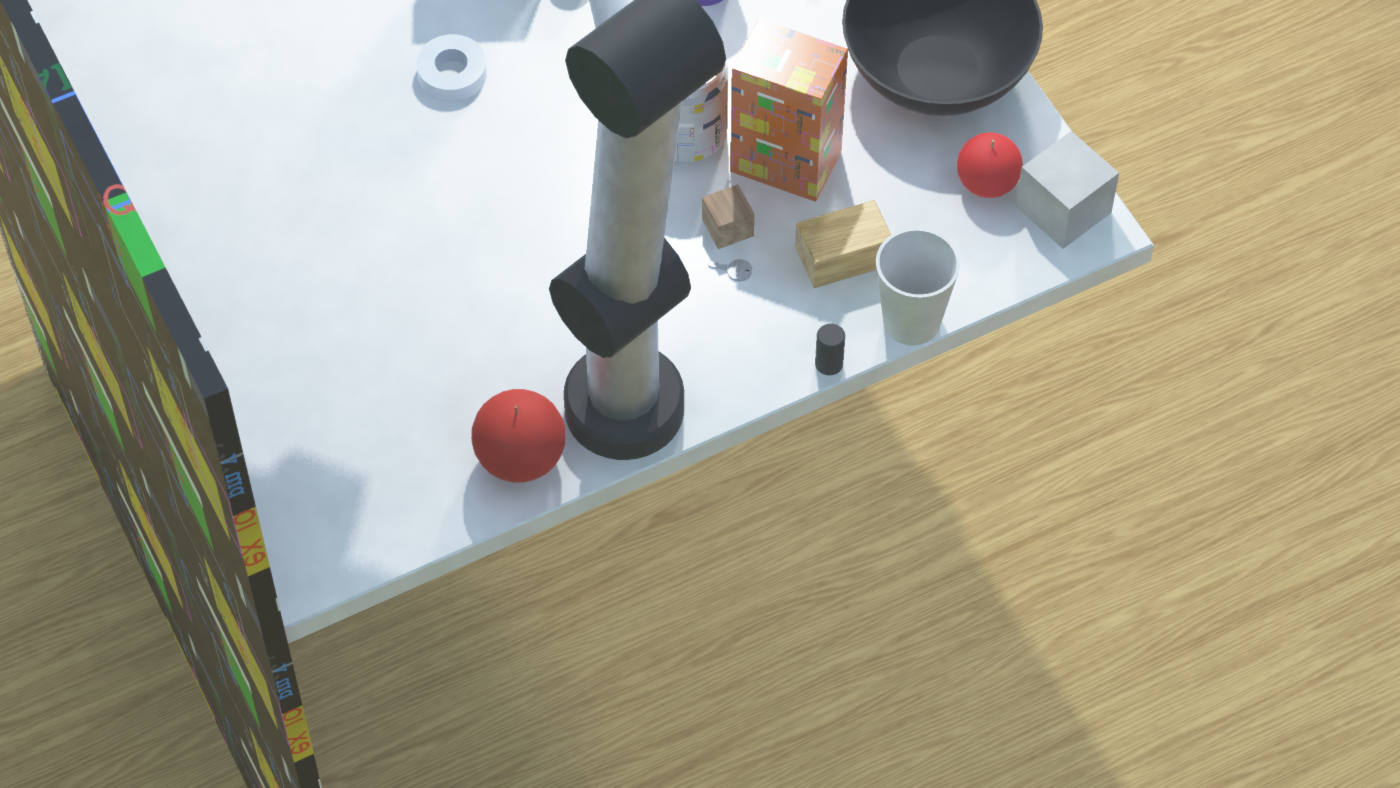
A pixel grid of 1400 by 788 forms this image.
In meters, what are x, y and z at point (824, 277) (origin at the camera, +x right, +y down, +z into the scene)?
(0.115, -0.108, 2.943)

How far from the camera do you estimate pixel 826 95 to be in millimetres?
2884

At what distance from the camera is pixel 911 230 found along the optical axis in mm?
2872

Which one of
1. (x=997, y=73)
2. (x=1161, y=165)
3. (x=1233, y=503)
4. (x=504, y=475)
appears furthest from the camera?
(x=1161, y=165)

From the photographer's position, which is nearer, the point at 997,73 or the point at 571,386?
the point at 571,386

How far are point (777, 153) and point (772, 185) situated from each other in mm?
53

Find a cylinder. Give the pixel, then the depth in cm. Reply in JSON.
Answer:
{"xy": [830, 349], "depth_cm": 286.5}

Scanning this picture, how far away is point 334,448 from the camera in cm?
286.2

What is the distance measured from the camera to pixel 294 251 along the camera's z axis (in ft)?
9.763

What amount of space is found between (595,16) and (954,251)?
21.28 inches

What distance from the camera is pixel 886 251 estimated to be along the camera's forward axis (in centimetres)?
287.3

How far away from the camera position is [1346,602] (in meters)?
3.755

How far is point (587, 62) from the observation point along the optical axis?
93.45 inches

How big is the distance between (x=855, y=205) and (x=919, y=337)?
0.143 metres

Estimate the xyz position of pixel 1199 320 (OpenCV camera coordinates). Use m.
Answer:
(0.622, -0.091, 3.966)

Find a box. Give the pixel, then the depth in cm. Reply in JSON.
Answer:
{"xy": [787, 109], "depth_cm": 290.5}

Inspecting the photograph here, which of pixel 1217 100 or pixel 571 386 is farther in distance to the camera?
pixel 1217 100

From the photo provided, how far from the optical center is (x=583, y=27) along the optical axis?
3.117 meters

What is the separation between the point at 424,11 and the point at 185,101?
25.1 cm
